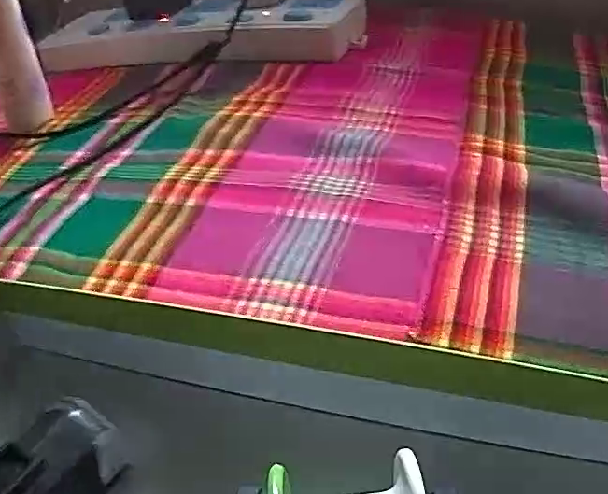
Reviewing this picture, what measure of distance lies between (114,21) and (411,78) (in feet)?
0.822

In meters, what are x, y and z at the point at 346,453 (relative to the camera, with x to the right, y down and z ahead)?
(0.011, 0.055, 0.145)

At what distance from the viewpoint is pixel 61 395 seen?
17.2 centimetres

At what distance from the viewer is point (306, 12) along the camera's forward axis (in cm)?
35.5

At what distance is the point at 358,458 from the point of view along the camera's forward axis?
14.4 centimetres

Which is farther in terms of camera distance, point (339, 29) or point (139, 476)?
point (339, 29)

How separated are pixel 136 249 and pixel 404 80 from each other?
0.185 m

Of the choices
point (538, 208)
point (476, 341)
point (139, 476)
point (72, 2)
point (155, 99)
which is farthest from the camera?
point (72, 2)

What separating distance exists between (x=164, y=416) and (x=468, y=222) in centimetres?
13.3

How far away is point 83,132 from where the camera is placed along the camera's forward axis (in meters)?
0.323

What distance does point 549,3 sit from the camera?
0.423 meters

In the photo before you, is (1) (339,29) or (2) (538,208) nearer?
(2) (538,208)

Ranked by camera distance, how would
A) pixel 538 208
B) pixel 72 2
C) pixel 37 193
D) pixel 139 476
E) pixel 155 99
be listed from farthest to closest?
pixel 72 2 > pixel 155 99 > pixel 37 193 > pixel 538 208 > pixel 139 476

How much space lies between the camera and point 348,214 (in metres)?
0.226

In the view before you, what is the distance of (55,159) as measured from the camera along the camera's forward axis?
0.302 meters

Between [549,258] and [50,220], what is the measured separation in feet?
0.709

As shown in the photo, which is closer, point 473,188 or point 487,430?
point 487,430

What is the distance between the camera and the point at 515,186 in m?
0.230

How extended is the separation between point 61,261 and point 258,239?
3.33 inches

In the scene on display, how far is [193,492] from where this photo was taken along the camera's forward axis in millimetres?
142

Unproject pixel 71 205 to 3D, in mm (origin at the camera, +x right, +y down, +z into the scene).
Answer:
(-110, -23, 260)

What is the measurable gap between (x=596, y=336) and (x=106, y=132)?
27.4 cm

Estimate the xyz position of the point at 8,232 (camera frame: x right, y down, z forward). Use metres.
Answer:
(-0.142, -0.012, 0.253)
